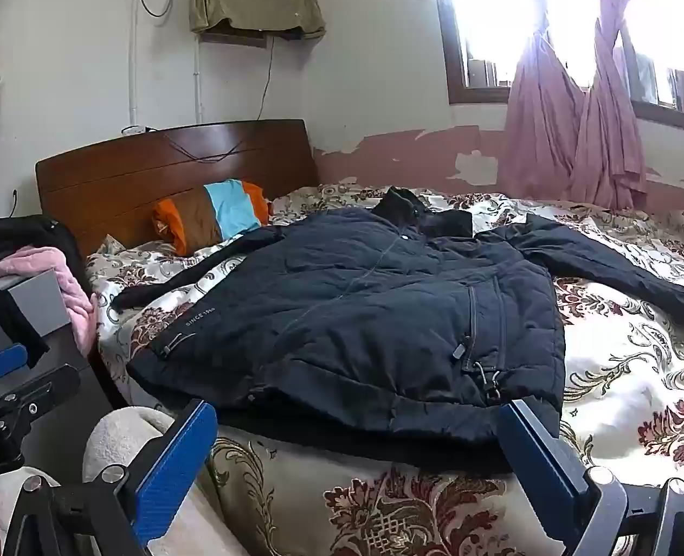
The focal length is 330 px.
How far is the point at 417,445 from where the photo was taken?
0.670ft

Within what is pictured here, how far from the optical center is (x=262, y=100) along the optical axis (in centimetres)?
160.4

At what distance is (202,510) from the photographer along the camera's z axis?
0.625 ft

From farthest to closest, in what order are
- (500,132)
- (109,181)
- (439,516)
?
(500,132), (109,181), (439,516)

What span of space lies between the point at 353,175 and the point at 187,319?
5.141 ft

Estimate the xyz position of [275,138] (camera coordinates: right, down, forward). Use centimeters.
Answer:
(-35.5, -75.0, 165.2)

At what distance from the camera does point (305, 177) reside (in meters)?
1.850

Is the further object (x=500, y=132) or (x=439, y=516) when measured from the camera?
(x=500, y=132)

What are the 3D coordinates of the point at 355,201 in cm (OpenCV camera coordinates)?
(5.8, -34.3, 146.7)

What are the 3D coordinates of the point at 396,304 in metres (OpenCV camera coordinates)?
(0.055, 0.026, 0.335)

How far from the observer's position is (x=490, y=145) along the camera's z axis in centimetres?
134.4

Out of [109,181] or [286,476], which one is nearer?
[286,476]

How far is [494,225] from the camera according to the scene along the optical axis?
985 mm

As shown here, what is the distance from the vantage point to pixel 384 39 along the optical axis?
1426mm

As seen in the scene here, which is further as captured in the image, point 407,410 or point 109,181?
point 109,181

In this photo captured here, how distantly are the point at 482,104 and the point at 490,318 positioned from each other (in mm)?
1380

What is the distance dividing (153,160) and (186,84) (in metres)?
0.452

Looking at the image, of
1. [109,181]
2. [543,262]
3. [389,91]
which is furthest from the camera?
[389,91]

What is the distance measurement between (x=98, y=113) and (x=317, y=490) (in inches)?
58.31

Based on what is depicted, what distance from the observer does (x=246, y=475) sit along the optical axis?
0.917 feet

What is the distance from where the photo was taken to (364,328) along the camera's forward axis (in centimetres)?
29.6

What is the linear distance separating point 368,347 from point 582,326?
26.1 cm

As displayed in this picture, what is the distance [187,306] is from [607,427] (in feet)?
1.856
